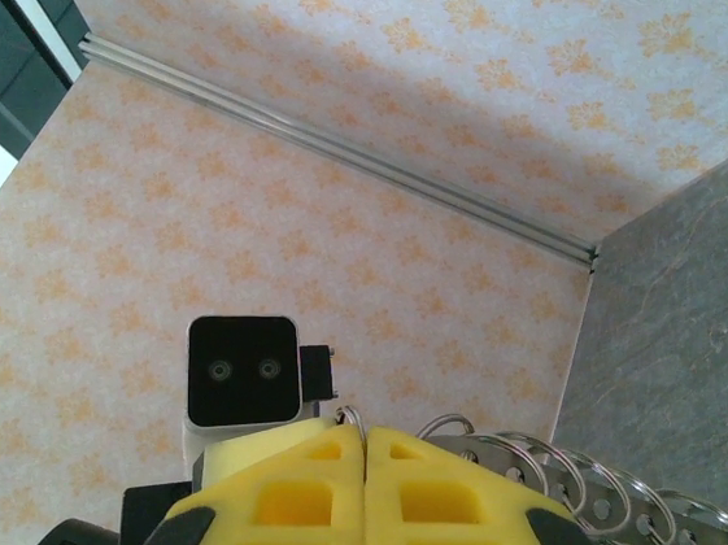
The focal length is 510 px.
- Does the point at (48,489) appear closer to the camera than the point at (178,510) in this picture? (yes/no)
- No.
- the depth at the point at (389,321)? Use centimeters. Answer in a sentence.
- The distance between the lens and the point at (389,321) is 82.9 cm.
- Between the point at (584,187) and the point at (478,254), what's closest to the camera? Answer in a sentence.
- Between the point at (478,254) and the point at (584,187), the nearer to the camera turns out to be the point at (584,187).
- Which is closer: the point at (31,351), the point at (64,69)? Answer in a sentence.
- Weighing the point at (31,351) against the point at (64,69) for camera distance, the nearer is the point at (31,351).
- Using depth, how far is the point at (584,187) from the point at (478,254)? Use centimeters. Answer in a sentence.
- The point at (478,254) lies at a distance from the point at (584,187) of about 21.0 cm.
